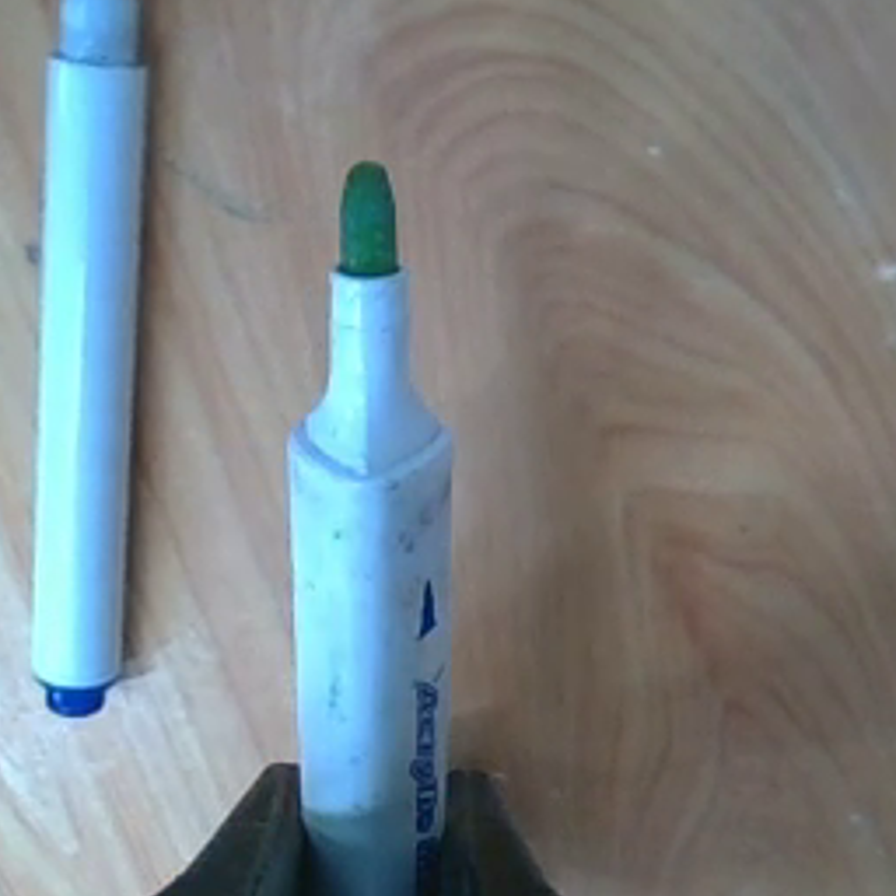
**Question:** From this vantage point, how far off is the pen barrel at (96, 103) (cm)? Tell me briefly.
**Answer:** The pen barrel at (96, 103) appears at a camera distance of 12.6 centimeters.

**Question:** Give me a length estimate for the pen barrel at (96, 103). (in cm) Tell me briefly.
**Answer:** The physical length of the pen barrel at (96, 103) comes to roughly 6.5 centimeters.

